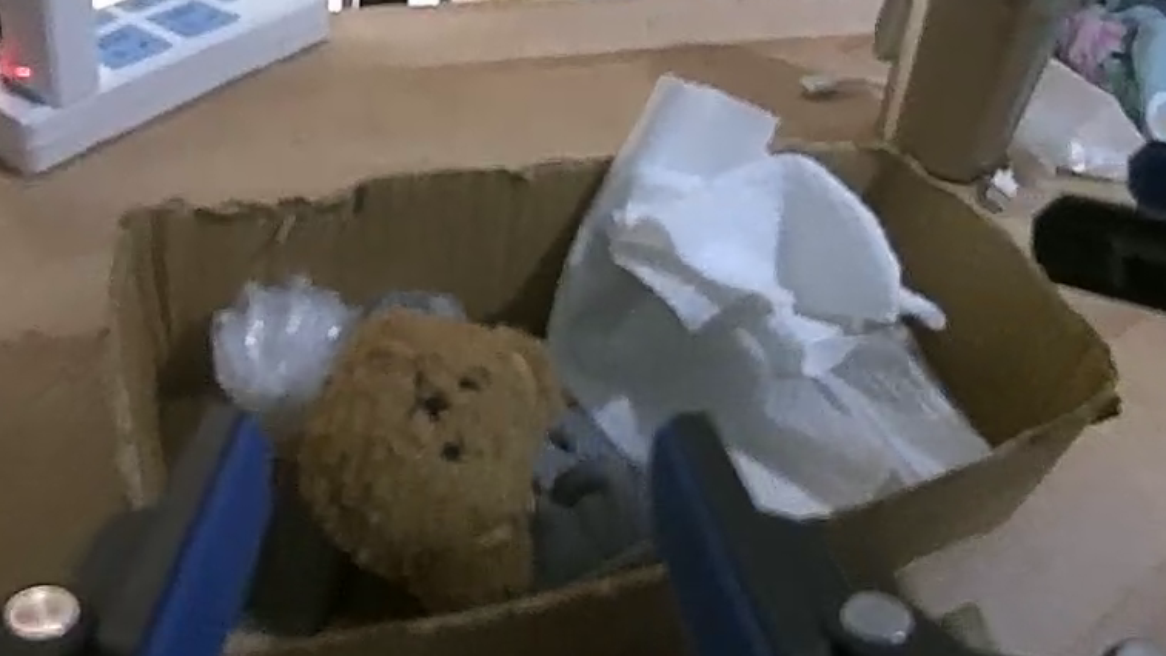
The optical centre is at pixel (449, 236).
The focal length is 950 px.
Operator: Using a camera-centered coordinate system with x right, y up, z backward, where is the brown teddy bear, in mm?
Robot: (-5, -47, -194)
Operator: how far is the white power strip from the camera along each axis (x right, y up, z backward)? give three numbers in mm.
Robot: (-125, 70, -406)
